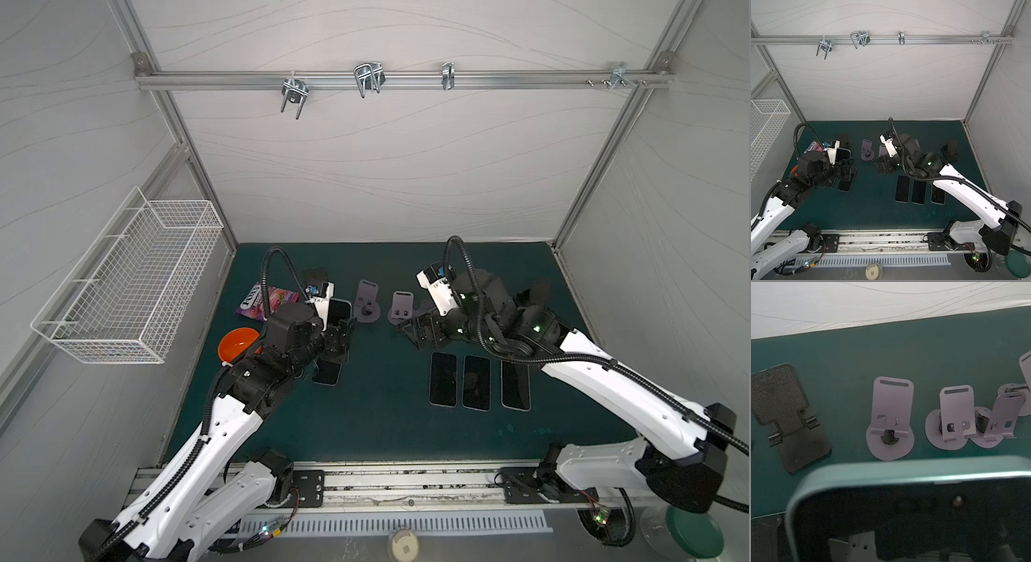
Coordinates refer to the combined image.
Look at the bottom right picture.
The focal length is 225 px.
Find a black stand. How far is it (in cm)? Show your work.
Position in the image: (781, 407)
Edges: (762, 371), (809, 465)
Span in the image = √((809 - 762)² + (465 - 371)²) = 105 px
True span ≈ 14.7 cm
Depth = focal length × true span / span in the image = 225 × 14.7 / 105 = 31.5 cm
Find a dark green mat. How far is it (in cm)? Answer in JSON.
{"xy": [917, 352], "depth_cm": 53.6}
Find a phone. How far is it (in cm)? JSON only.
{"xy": [917, 504], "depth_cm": 5.7}
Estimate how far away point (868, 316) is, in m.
0.569
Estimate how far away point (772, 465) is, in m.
0.355
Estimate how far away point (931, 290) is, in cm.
57.4
